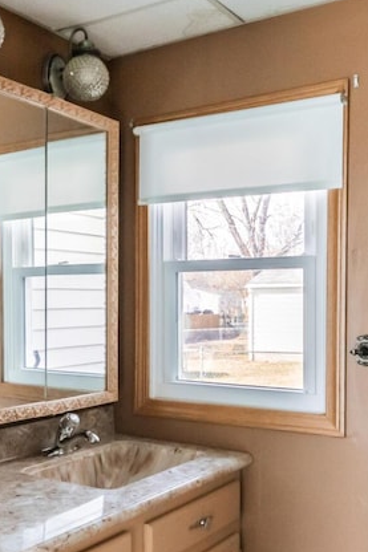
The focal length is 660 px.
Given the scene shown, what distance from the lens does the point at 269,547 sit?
2211mm

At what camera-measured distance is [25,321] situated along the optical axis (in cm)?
213

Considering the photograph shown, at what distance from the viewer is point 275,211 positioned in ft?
7.68

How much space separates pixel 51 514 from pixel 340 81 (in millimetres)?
1580

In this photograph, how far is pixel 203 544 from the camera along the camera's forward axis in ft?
6.53

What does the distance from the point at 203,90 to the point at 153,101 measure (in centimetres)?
21

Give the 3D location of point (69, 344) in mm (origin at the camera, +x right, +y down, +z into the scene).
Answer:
(-407, 246, 2302)

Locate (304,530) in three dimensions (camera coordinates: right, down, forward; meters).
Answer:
(0.40, 0.85, 2.16)

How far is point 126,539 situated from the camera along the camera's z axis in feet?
5.30

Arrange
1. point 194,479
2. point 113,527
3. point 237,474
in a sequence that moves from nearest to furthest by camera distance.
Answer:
point 113,527, point 194,479, point 237,474

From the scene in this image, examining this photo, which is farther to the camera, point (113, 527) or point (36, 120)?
point (36, 120)

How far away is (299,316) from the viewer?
7.44 feet

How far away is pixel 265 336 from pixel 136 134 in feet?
2.98

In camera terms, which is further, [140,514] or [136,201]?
[136,201]

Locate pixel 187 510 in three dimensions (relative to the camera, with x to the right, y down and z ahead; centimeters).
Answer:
(1, 70, 190)

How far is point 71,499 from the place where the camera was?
5.47ft

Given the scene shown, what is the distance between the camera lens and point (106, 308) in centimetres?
249

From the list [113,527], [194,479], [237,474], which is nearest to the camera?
[113,527]

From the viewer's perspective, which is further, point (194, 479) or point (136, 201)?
point (136, 201)

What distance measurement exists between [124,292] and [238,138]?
0.70m

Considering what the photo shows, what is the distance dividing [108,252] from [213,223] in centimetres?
40

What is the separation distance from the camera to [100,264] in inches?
97.3

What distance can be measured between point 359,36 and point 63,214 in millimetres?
1084
